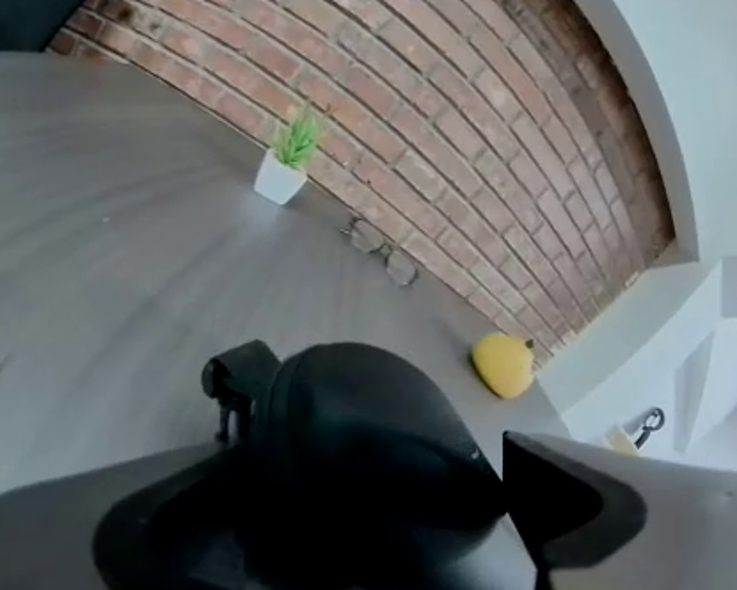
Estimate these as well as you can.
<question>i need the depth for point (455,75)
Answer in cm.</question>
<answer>The camera is 41.8 centimetres from point (455,75).</answer>
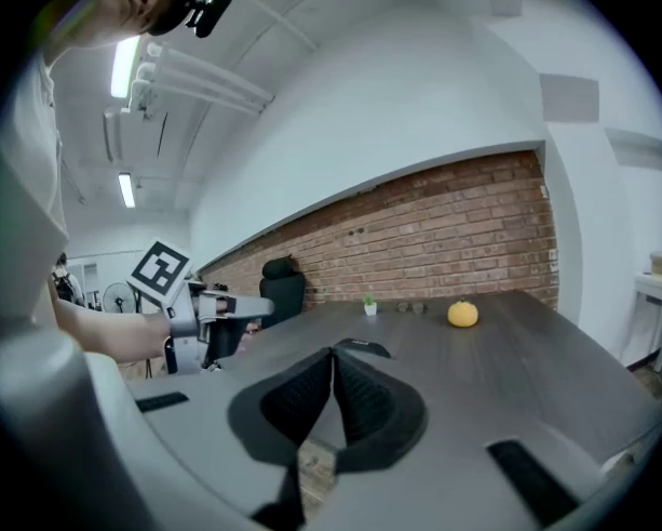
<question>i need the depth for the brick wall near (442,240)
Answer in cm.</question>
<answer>The camera is 71.4 centimetres from the brick wall near (442,240).</answer>
